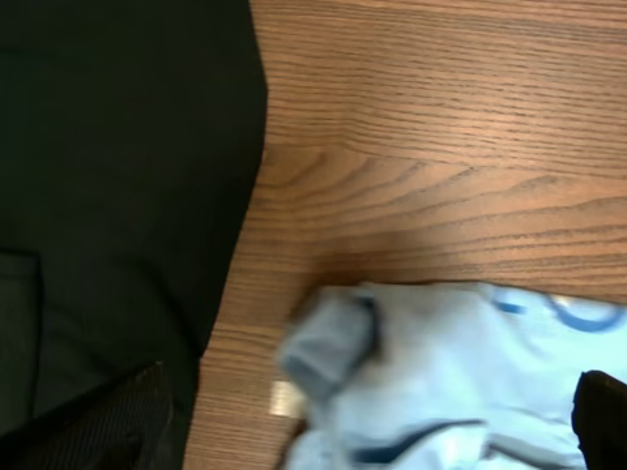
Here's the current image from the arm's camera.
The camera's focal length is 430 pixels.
Aligning the fingers with the black garment near (x=110, y=89), as seen in the wrist camera, takes a vertical move of 3.9 centimeters up.
To grasp the black garment near (x=110, y=89), the jaws have to slide left.
Seen from the camera, the black garment near (x=110, y=89) lies at a depth of 25.9 centimeters.
